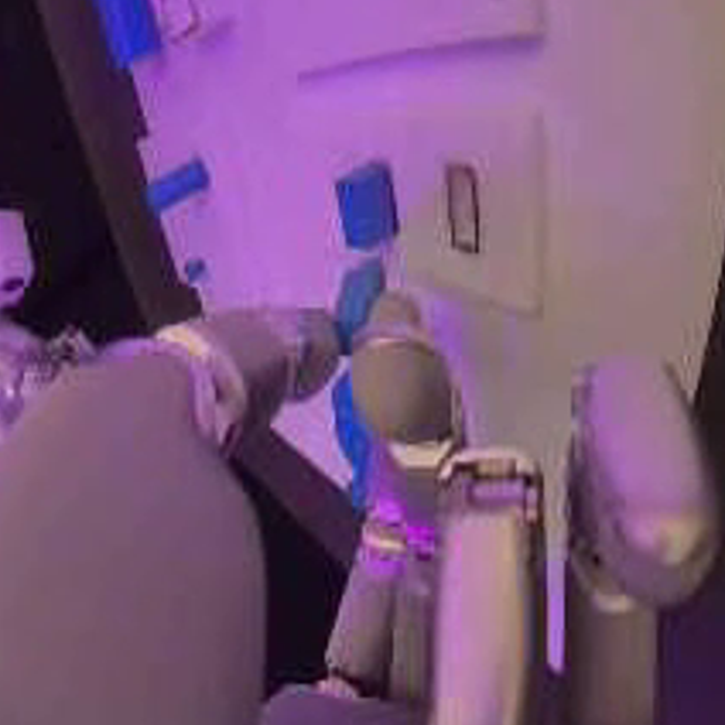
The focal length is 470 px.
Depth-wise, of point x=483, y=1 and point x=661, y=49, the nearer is point x=661, y=49.
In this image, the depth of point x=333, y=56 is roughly 16.1 cm.
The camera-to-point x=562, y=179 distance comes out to 12.6 cm.
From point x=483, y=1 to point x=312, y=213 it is 12.3 cm.
